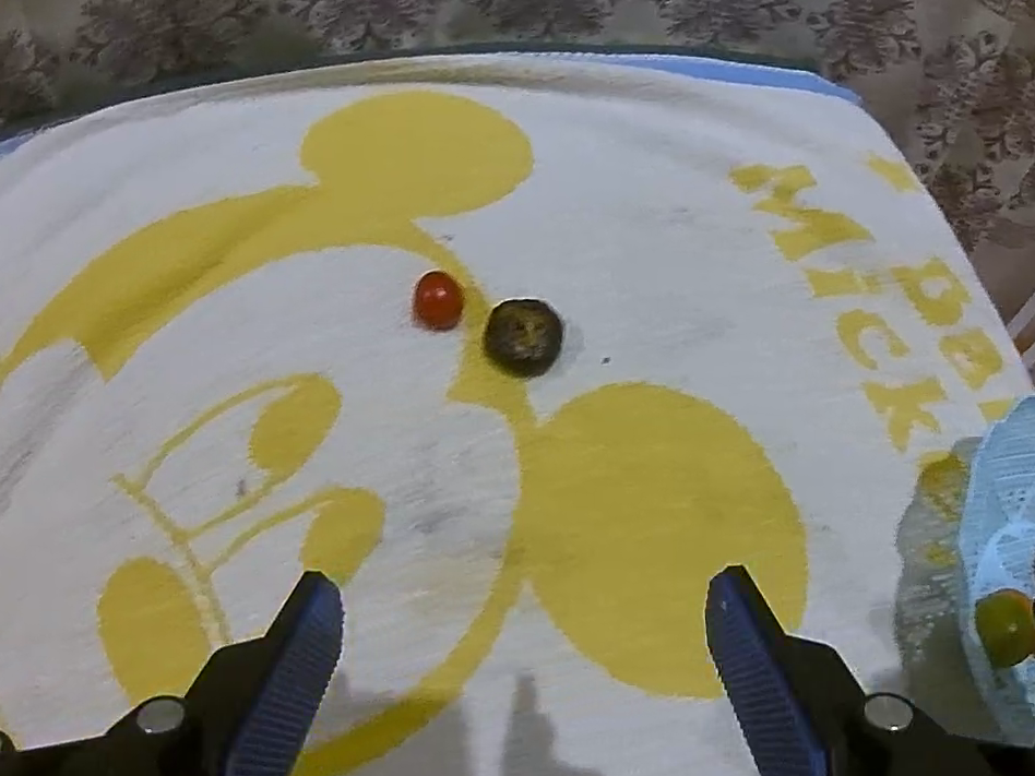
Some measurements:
If a robot mixed up left and right and fetched what it thought was the right one of the green tomato seen at [1007, 629] and the dark fruit seen at [521, 338] in this image, which would it bring, the dark fruit seen at [521, 338] or the green tomato seen at [1007, 629]? Return JSON.
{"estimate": "the dark fruit"}

Does nudging the green tomato seen at [1007, 629] toward the right edge of the picture mean closing in on the dark fruit seen at [521, 338] sideways? Return JSON.
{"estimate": "no"}

If the camera's view of one object were obstructed by the other after lining them up, which would be doing the obstructing, the green tomato seen at [1007, 629] or the small red tomato seen at [436, 303]? Return JSON.
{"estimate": "the green tomato"}

Suppose a person claims the green tomato seen at [1007, 629] is closer to the lens than the small red tomato seen at [436, 303]. Is that person wrong or right? Return JSON.
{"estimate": "right"}

